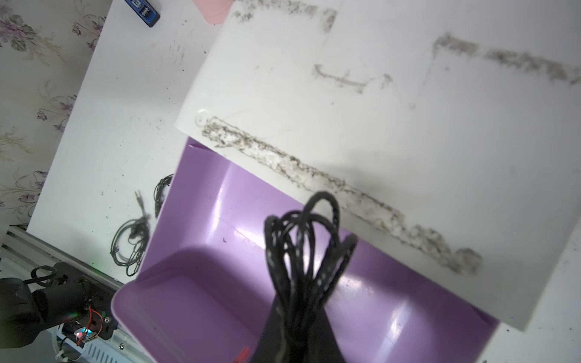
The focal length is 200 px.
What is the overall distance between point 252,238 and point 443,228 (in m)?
0.138

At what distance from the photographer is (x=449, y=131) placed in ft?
0.260

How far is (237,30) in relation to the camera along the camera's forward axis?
0.115 m

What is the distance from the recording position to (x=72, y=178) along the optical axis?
0.465 m

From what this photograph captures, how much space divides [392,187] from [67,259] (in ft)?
2.063

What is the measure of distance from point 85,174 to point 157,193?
8.48 inches

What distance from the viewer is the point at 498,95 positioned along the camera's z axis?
76 mm

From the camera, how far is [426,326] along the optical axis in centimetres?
11.9

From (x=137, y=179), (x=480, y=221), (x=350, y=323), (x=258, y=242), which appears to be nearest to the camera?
(x=480, y=221)

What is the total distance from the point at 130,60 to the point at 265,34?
1.842 feet

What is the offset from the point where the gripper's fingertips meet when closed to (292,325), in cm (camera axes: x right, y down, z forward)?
(-0.1, -0.4, -2.6)

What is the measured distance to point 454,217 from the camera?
0.247ft

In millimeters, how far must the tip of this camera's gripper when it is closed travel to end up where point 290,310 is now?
23

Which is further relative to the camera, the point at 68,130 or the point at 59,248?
the point at 68,130

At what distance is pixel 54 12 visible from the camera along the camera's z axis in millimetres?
491

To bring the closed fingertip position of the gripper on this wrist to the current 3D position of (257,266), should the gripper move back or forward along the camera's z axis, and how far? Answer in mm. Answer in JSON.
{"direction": "forward", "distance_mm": 78}

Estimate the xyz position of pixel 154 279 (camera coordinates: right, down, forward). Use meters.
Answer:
(-0.113, 0.075, 0.165)

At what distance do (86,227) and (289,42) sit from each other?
56.2cm

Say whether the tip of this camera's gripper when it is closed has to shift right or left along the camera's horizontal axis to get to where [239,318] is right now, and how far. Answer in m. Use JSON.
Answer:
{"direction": "left", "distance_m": 0.045}

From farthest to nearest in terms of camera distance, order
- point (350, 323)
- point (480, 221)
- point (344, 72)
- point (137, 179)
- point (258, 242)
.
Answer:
point (137, 179), point (258, 242), point (350, 323), point (344, 72), point (480, 221)

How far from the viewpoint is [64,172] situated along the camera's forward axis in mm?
475

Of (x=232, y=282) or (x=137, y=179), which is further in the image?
(x=137, y=179)

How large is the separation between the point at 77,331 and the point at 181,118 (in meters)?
0.502

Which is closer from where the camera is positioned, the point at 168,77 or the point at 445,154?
the point at 445,154

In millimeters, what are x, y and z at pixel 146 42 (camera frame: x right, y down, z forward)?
(-343, -303, 478)

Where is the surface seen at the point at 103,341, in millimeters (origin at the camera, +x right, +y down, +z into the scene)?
(-342, 270, 367)

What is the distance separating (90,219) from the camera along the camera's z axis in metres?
0.429
